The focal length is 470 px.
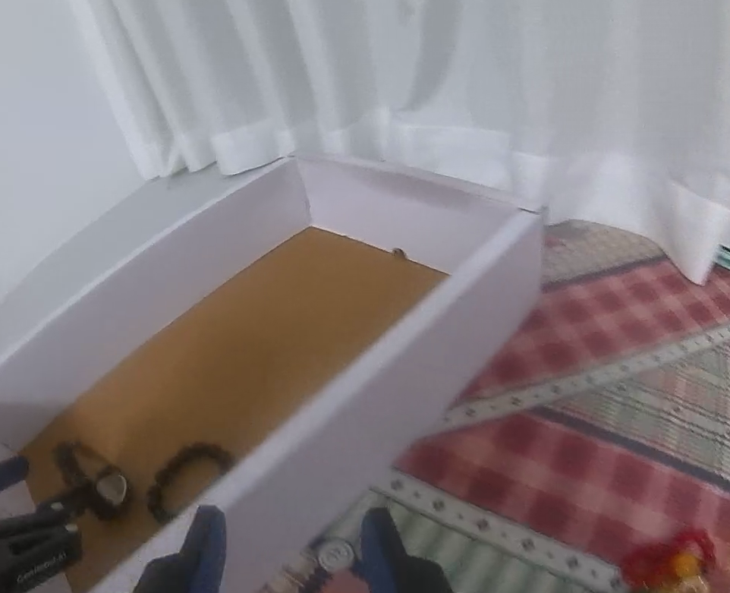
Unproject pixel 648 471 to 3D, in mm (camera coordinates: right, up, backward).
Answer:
(208, -110, -272)

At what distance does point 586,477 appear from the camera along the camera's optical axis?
27.9cm

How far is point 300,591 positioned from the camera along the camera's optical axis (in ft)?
0.810

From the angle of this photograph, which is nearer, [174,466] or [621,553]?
[621,553]

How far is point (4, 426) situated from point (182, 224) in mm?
273

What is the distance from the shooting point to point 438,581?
83 millimetres

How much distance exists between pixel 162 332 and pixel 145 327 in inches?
0.87

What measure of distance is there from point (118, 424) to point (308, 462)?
0.244 meters

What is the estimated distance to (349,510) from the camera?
0.288m

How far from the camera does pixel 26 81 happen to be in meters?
0.659

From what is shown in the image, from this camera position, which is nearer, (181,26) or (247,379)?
(247,379)

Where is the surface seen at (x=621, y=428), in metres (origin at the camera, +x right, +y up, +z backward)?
(0.197, -0.087, -0.304)

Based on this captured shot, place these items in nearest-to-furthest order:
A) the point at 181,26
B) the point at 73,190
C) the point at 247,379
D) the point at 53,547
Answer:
the point at 53,547, the point at 247,379, the point at 181,26, the point at 73,190

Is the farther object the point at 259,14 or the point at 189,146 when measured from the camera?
the point at 189,146

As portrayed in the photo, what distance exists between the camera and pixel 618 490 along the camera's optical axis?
0.877 feet

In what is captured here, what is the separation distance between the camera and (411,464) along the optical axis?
311mm

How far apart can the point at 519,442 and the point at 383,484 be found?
0.103 m

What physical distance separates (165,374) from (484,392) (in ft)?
0.971

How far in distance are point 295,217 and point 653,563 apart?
19.56 inches

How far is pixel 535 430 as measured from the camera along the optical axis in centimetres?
31.7

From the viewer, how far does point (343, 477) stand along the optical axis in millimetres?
271

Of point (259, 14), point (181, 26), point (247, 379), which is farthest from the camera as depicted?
point (181, 26)

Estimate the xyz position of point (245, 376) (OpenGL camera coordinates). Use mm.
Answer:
(-106, -70, -399)
